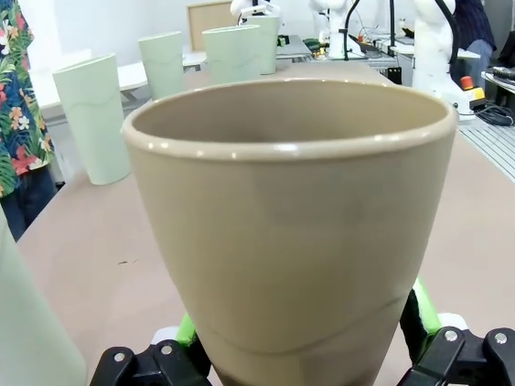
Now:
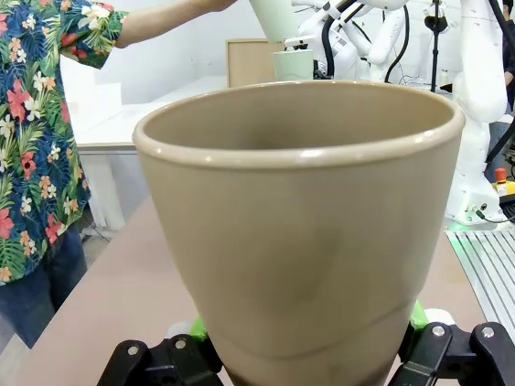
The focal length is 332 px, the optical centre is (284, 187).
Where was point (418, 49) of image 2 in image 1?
[374, 1]
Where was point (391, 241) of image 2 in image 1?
on the gripper
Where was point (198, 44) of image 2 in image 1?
[157, 18]
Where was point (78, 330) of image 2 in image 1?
[74, 204]
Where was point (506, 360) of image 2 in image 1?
on the gripper
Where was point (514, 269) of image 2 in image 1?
[495, 152]
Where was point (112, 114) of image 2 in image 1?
hidden
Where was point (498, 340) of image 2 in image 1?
on the gripper
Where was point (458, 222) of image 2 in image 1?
hidden
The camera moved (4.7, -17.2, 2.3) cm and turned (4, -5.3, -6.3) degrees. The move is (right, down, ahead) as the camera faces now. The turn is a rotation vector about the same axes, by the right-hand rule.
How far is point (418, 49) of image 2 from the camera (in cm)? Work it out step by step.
In image 1: (374, 1)
Lens distortion: too large to triangulate
Depth ≈ 278.9 cm
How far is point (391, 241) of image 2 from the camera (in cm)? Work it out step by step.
In image 1: it moves with the camera, so can't triangulate
Depth ≈ 6.1 cm
